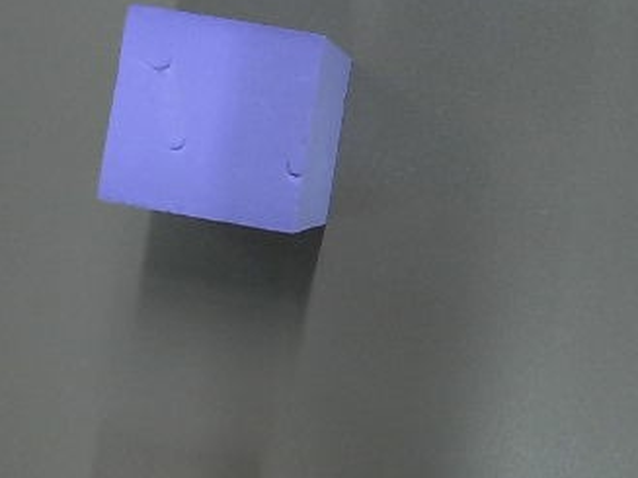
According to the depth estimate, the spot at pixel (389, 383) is 330 mm from the camera.
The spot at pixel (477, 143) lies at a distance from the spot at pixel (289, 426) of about 124 mm.
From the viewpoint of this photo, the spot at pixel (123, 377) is 347 mm away.
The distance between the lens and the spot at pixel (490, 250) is 321 mm.
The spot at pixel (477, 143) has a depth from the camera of 319 mm.
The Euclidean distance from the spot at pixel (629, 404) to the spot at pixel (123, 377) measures 185 mm.
